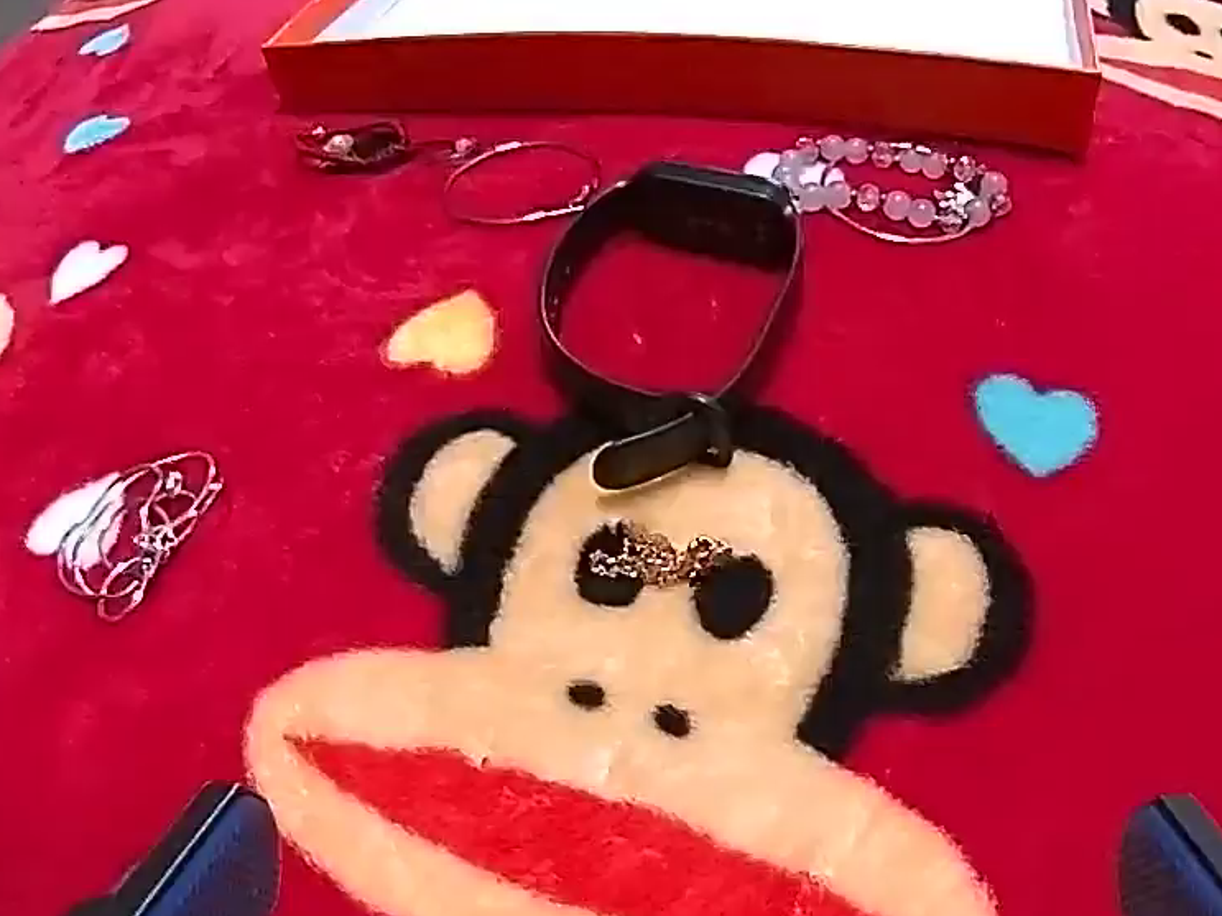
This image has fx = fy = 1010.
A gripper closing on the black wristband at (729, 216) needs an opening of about 6 centimetres.
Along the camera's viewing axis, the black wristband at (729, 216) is 26 centimetres out.
